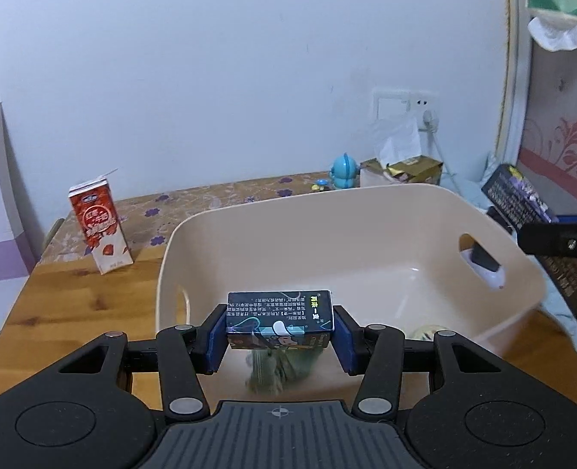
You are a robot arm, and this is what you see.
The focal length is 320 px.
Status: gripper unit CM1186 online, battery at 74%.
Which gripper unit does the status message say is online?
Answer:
CM1186
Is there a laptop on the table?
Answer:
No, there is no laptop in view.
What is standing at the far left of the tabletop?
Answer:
A red and white carton
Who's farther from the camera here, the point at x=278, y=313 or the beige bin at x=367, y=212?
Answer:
For the point at x=278, y=313 versus the beige bin at x=367, y=212, the deeper object is the beige bin.
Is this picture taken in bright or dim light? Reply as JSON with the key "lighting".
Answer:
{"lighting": "bright"}
